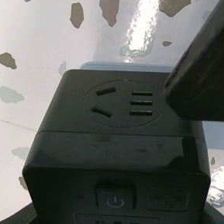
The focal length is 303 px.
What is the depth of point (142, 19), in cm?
17.8
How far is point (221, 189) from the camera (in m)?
0.204
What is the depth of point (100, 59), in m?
0.185
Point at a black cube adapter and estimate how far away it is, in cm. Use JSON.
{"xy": [118, 165], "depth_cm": 9.1}
